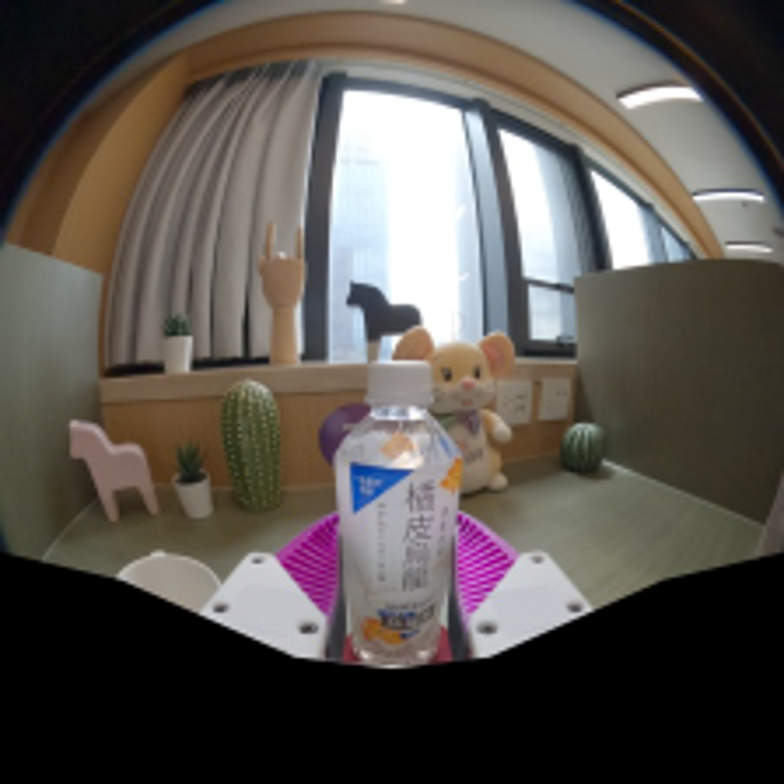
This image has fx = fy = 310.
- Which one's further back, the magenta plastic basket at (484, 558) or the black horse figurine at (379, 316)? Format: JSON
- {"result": "black horse figurine"}
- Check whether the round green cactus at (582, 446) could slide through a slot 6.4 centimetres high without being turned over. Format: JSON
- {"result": false}
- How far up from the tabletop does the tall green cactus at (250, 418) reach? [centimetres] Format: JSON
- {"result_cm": 17.4}
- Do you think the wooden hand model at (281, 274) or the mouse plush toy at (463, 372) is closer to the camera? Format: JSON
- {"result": "mouse plush toy"}
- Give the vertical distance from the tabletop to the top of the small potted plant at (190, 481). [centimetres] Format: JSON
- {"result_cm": 10.0}
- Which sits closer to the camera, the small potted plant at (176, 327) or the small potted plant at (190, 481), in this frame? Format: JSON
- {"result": "small potted plant at (190, 481)"}
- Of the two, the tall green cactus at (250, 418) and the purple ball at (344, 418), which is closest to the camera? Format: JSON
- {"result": "tall green cactus"}
